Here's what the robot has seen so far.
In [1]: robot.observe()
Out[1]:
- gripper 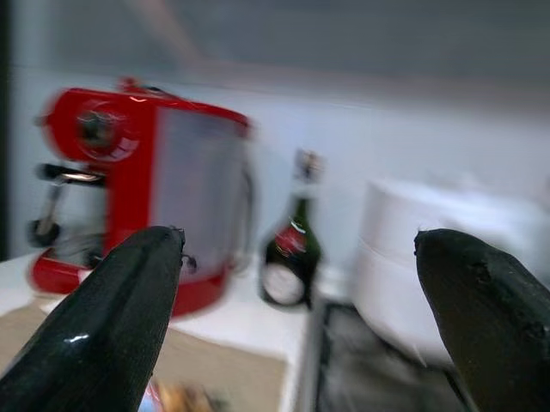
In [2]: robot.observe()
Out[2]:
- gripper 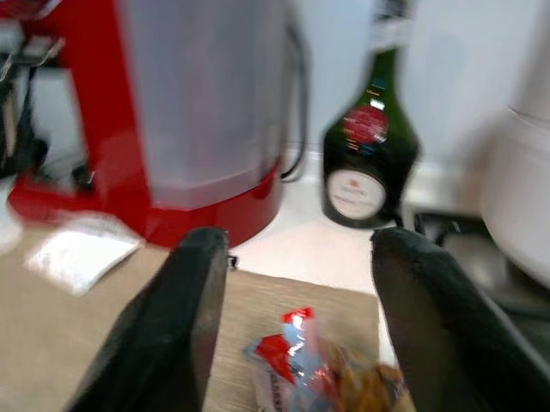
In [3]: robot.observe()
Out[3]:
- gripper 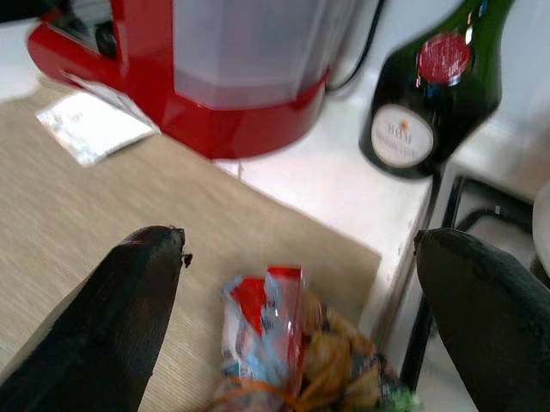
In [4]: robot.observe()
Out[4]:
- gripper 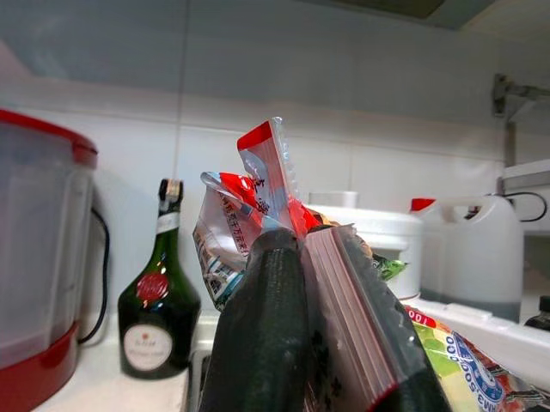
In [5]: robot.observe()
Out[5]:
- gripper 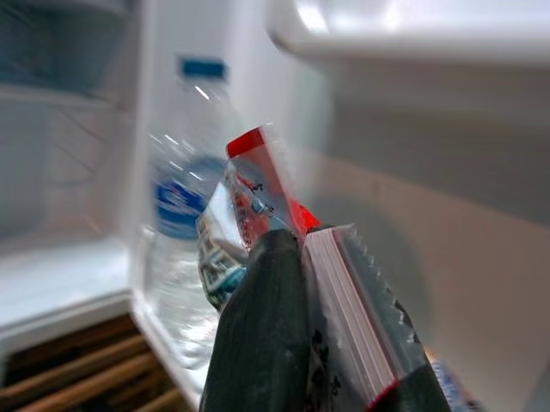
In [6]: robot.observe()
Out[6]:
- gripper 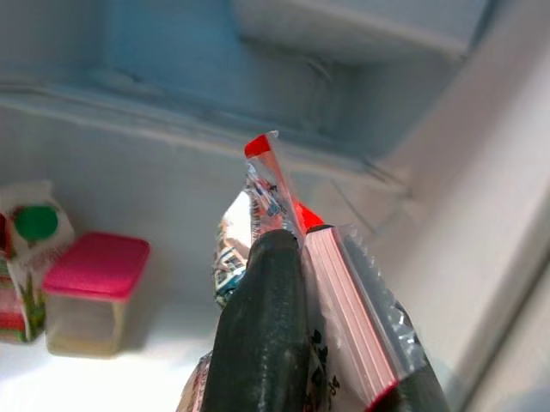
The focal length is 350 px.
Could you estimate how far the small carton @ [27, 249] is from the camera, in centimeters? 26.4 centimetres
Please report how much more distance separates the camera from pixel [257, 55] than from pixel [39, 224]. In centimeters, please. 18.3 centimetres
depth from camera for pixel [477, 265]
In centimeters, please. 20.2 centimetres
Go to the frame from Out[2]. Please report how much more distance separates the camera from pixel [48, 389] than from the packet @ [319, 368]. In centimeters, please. 2.9 centimetres
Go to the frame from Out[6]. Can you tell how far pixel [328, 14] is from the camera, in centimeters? 22.7 centimetres
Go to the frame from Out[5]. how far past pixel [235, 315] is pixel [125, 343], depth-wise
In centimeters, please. 31.0 centimetres
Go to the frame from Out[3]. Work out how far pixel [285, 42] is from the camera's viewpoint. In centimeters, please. 25.0 centimetres
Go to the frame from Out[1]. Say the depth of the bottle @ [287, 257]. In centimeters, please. 51.5 centimetres
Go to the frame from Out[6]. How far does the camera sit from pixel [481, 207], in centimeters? 21.0 centimetres
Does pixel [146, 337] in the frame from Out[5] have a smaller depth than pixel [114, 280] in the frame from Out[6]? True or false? false
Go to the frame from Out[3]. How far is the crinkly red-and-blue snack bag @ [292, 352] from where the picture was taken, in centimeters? 15.2 centimetres
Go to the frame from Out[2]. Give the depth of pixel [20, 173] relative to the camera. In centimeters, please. 36.7 centimetres
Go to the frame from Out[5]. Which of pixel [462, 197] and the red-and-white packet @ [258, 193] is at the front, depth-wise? the red-and-white packet @ [258, 193]
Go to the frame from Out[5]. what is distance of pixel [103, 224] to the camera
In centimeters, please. 47.7 centimetres
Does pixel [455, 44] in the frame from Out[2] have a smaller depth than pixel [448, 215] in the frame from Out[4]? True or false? true
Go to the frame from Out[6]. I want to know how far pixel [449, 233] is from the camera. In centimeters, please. 23.2 centimetres
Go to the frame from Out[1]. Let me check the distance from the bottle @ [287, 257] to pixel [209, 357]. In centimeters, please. 18.6 centimetres
